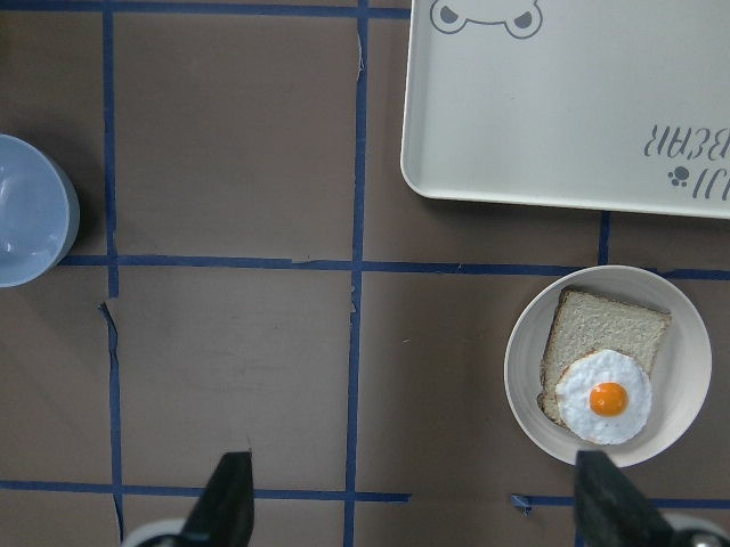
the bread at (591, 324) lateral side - Right
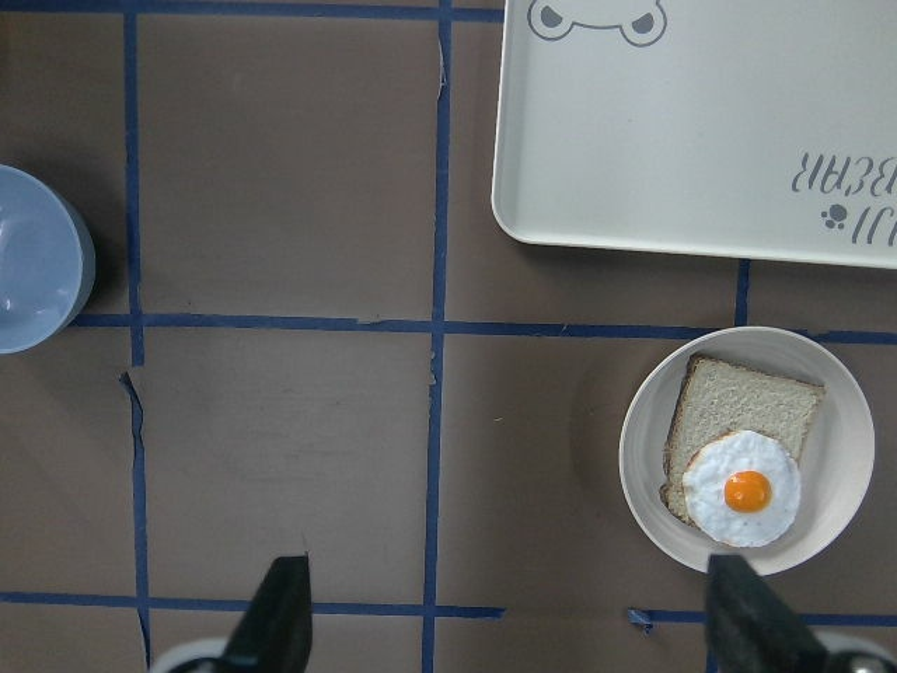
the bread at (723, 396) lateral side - Right
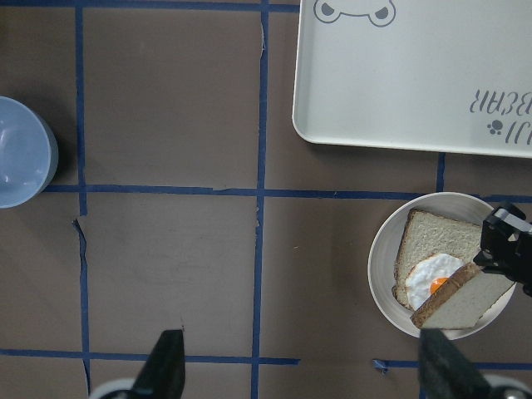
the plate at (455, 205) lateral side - Right
